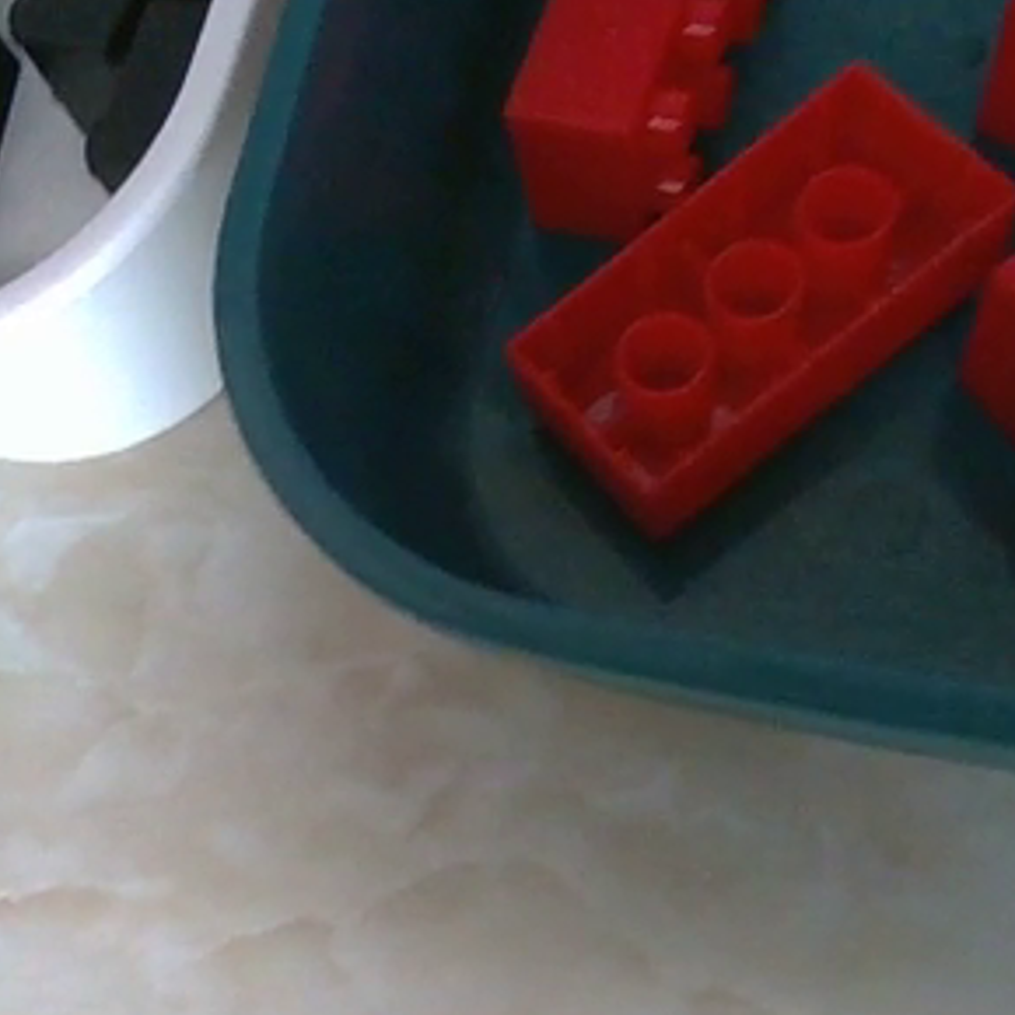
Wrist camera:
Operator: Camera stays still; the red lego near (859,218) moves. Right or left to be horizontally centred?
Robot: Left
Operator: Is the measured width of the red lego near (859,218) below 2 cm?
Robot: No
